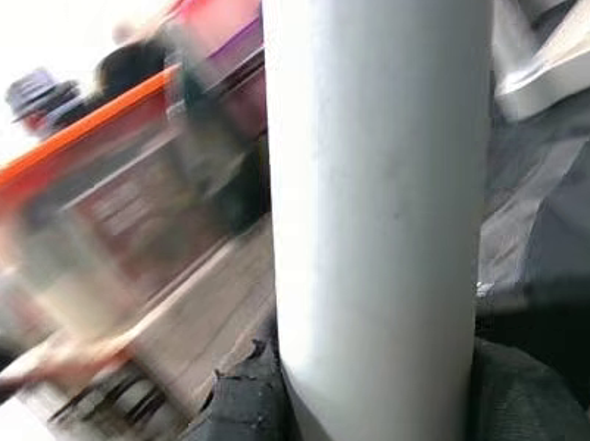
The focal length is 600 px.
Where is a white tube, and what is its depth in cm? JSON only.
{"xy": [377, 37], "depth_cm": 6.8}
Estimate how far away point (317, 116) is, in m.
0.073
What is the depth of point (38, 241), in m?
0.808
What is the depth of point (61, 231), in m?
0.820
